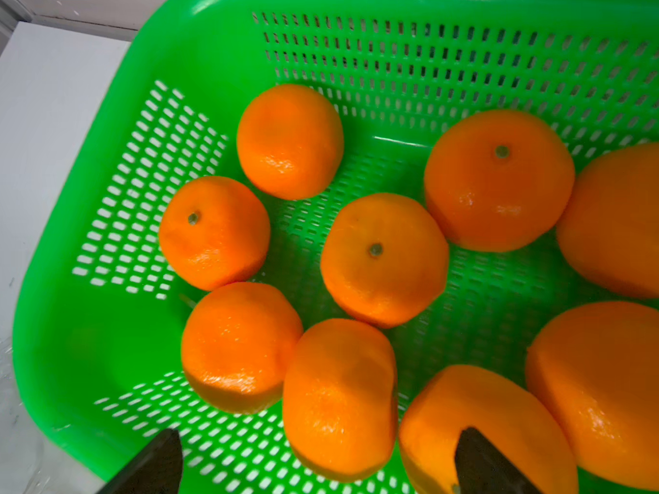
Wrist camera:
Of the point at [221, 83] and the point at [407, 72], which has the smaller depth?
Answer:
The point at [407, 72].
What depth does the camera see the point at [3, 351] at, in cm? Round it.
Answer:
29cm.
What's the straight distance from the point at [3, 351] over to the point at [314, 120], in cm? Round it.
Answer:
36cm.
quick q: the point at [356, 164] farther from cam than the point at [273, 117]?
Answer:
Yep.
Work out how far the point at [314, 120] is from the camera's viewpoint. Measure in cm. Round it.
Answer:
21cm.
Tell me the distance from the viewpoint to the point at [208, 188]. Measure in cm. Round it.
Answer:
21cm.
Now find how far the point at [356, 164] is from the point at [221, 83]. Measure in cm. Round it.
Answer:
11cm.
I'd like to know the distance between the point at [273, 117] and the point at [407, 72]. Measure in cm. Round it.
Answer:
9cm.
